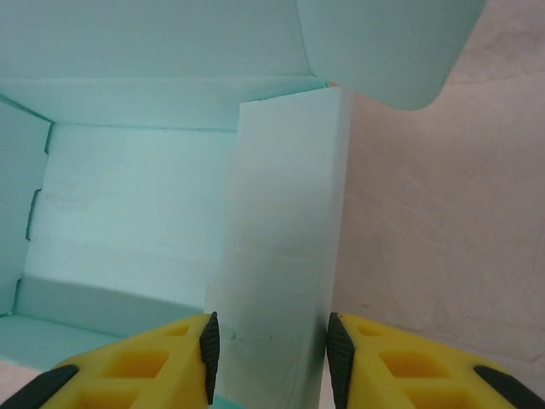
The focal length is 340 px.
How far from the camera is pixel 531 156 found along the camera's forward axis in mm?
123

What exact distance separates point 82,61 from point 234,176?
64 millimetres

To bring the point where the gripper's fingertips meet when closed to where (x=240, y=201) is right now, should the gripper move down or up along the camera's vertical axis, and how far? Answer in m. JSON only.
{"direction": "up", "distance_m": 0.036}

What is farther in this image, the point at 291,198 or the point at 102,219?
the point at 102,219

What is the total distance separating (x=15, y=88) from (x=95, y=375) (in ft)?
0.446

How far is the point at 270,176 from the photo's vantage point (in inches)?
4.04

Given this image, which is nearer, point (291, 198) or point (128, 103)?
point (291, 198)

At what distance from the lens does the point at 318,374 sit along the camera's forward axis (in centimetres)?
9.7

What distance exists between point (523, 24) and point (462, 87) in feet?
0.109

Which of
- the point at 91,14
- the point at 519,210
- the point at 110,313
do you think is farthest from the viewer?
the point at 110,313

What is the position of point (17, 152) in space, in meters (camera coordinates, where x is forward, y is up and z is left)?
(0.162, 0.026, 0.123)

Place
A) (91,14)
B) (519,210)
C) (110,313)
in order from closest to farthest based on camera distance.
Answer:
(91,14), (519,210), (110,313)

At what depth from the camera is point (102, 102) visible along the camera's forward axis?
14.0 cm

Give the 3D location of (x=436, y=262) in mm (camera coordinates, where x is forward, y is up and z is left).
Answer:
(125, -21, -63)

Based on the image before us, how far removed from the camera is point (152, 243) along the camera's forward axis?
15.4 cm

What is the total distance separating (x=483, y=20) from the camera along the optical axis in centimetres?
13.5

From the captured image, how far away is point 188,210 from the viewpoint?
0.499ft

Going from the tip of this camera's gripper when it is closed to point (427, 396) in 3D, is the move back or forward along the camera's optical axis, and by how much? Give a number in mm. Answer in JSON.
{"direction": "back", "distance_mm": 36}

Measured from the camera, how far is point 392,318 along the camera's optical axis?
0.412 ft

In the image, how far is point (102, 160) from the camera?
16.7cm

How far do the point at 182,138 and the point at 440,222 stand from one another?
0.117 m

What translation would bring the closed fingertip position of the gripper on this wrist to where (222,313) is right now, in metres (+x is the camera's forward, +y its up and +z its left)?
(0.013, 0.001, 0.016)

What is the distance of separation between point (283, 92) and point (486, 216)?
8.8cm

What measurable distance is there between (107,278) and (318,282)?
0.365ft

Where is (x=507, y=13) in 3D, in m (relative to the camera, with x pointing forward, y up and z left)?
(0.133, 0.077, -0.095)

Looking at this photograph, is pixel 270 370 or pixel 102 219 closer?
pixel 270 370

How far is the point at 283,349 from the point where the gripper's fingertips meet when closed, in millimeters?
6
